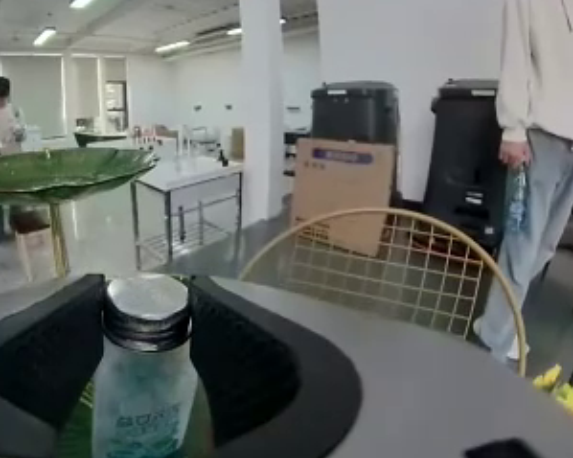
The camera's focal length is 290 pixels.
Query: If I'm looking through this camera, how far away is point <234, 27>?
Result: 4.479 m
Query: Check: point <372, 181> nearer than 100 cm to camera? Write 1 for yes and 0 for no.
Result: 0
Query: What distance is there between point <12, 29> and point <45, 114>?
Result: 1.910 m
